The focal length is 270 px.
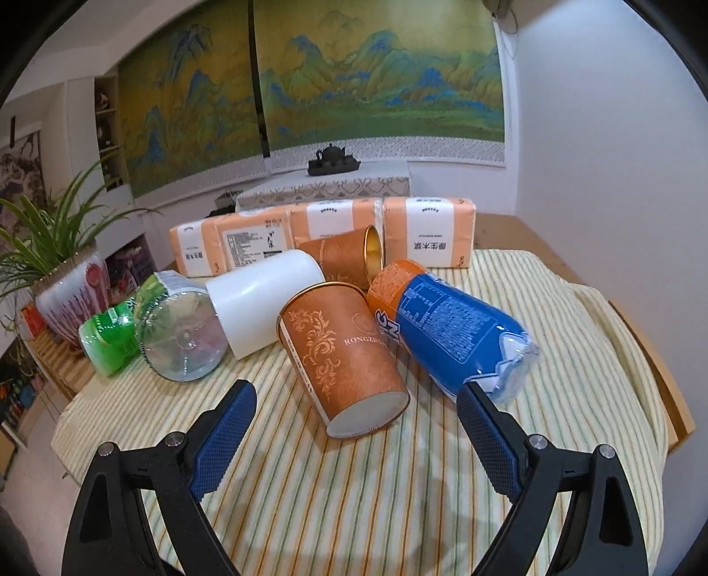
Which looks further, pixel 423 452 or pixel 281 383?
pixel 281 383

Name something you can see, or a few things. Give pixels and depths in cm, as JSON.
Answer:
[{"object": "white cup", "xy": [270, 301], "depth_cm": 21.0}, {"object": "orange paper cup", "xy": [343, 359], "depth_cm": 14.5}, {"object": "striped tablecloth", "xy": [354, 488], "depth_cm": 13.3}, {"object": "blue snack packet", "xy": [460, 337], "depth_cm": 14.7}]

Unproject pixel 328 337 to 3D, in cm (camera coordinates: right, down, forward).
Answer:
(-1.6, 1.8, 15.5)

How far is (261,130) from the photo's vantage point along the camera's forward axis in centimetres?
140.2

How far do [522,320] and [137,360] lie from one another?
16.46 inches

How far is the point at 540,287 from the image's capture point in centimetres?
27.7

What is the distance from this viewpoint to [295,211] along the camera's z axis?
1.042 ft

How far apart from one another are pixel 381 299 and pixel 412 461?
4.56 inches

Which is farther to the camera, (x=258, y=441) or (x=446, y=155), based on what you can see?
(x=446, y=155)

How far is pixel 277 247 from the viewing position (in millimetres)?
343

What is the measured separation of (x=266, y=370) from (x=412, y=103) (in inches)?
64.26

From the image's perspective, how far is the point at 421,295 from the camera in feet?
0.594

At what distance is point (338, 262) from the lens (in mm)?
270

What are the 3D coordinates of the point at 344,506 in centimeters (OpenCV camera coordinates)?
(-0.6, 11.2, 12.4)

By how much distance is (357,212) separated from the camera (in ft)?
0.999

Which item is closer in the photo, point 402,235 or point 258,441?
point 258,441

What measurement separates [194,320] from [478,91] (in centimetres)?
175.9

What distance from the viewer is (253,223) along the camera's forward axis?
328mm
